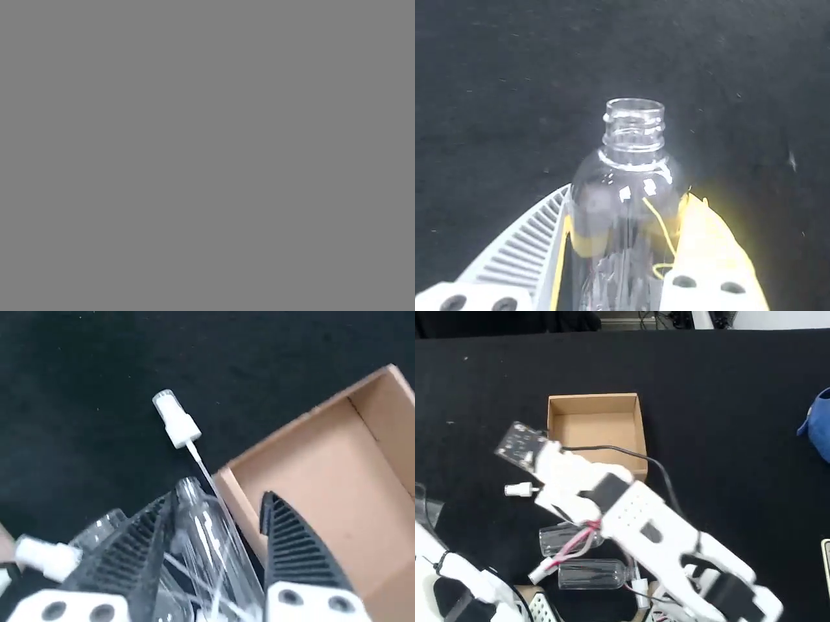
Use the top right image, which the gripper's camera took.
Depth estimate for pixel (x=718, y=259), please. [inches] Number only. 3.4
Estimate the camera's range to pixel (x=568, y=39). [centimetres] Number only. 20.9
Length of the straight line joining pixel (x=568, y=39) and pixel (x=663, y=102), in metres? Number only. 0.081
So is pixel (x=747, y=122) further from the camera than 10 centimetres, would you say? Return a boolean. true
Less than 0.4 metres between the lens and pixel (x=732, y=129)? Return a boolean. true
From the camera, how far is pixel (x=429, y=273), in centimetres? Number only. 17.1
